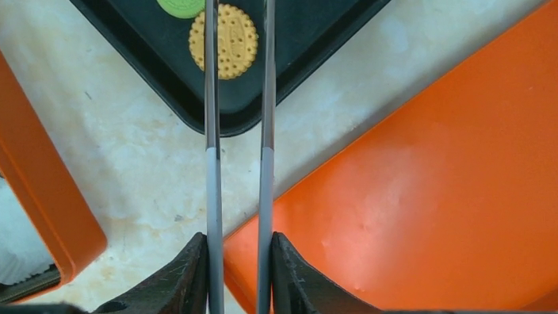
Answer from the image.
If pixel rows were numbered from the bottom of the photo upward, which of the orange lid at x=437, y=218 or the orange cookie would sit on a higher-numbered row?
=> the orange cookie
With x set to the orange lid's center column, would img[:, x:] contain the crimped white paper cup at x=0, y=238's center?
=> no
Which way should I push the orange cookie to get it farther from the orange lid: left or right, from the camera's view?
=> left
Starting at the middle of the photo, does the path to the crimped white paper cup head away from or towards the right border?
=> away from
